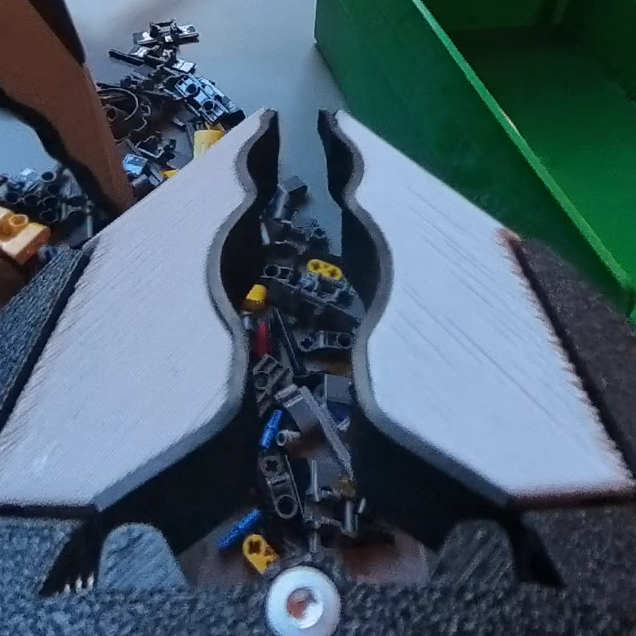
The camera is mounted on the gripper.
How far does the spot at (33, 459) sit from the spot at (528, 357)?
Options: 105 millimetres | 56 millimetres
56 millimetres
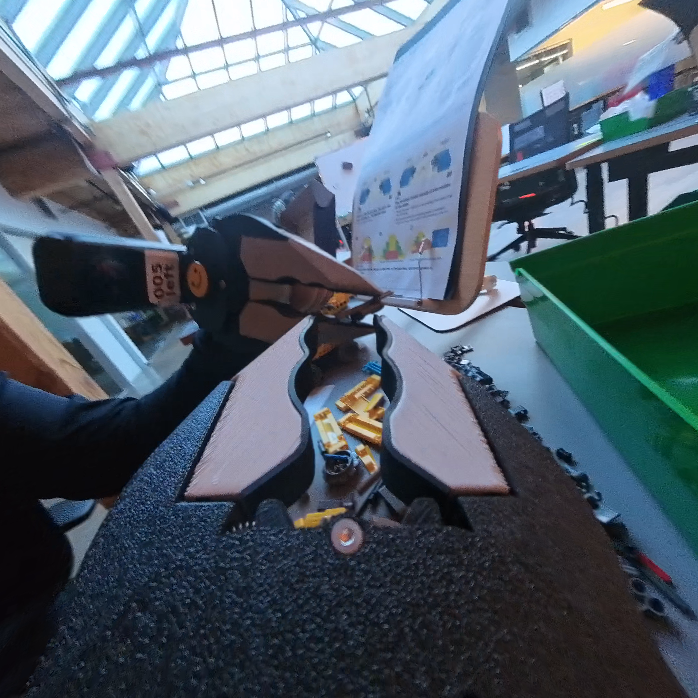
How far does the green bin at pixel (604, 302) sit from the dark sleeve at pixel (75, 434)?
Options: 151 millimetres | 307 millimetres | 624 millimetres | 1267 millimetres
624 millimetres
